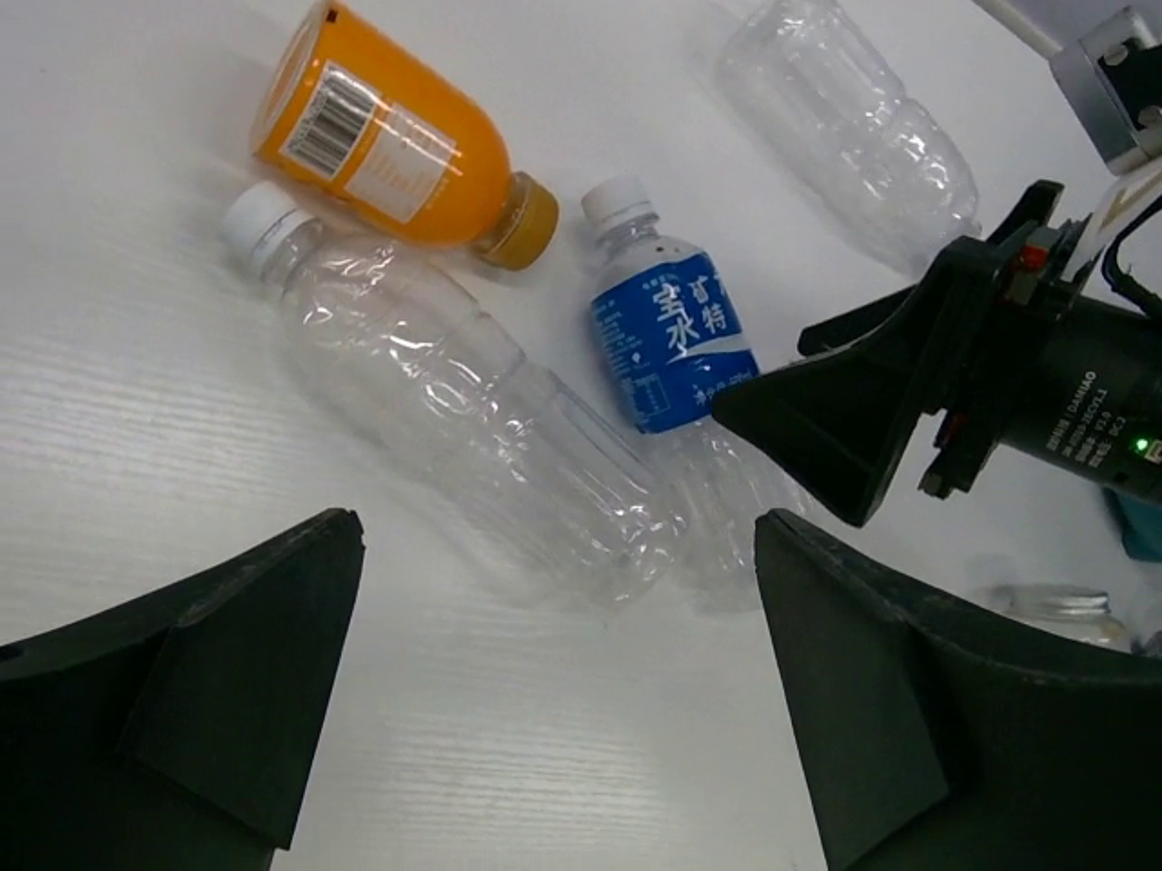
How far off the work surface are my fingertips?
16.3 centimeters.
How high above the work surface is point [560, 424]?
3.0 centimeters.
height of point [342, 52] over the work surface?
7.1 centimeters.
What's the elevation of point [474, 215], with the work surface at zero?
4.6 centimeters.
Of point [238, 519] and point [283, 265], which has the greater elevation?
Point [283, 265].
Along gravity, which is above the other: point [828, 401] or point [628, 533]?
Point [828, 401].
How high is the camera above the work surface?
29.8 centimeters.
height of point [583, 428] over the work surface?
2.9 centimeters.
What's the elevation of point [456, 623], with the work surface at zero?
0.0 centimeters.
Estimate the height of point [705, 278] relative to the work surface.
6.2 centimeters.
